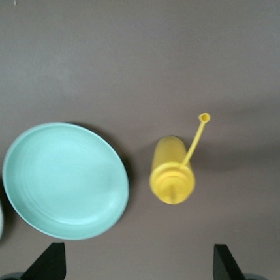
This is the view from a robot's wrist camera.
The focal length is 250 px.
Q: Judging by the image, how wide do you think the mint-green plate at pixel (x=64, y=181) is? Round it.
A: roughly 20cm
